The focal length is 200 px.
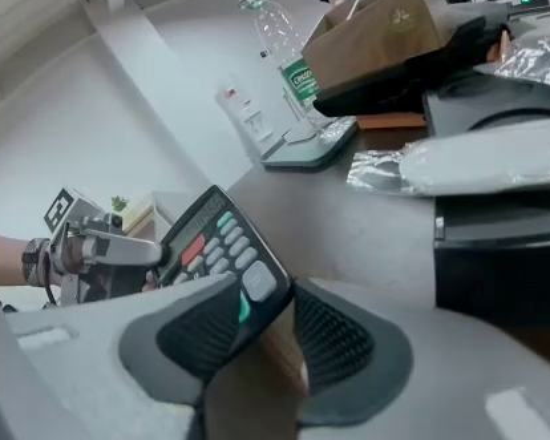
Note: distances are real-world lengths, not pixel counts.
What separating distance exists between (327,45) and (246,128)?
2.18 m

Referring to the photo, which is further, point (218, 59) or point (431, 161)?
point (218, 59)

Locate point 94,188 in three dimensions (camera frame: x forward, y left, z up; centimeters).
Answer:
(169.6, 193.7, 25.9)

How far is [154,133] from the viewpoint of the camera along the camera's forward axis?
1.88 m

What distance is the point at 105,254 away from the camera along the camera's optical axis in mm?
162

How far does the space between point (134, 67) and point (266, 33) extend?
2109 mm

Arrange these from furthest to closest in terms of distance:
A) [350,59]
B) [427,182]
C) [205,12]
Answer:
[205,12], [350,59], [427,182]

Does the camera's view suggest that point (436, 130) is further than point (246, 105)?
No

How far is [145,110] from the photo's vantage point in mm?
1744

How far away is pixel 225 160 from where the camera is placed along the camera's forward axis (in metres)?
2.17

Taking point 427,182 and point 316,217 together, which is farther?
point 316,217

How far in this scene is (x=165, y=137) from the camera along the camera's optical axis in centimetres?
194.7

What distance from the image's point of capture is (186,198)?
2266 mm

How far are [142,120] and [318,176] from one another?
91.46 inches

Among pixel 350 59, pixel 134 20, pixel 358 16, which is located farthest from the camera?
pixel 134 20

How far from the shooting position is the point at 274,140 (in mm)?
2350

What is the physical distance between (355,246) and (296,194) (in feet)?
0.48

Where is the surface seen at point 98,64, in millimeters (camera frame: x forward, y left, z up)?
(1303, 1932, 1589)

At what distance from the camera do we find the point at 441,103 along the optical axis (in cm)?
11.0

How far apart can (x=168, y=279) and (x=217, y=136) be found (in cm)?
218.5

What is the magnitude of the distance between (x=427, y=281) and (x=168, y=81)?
238.5cm

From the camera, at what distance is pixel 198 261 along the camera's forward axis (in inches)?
6.73

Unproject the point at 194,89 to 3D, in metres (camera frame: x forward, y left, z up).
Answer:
(1.766, 0.872, 1.375)
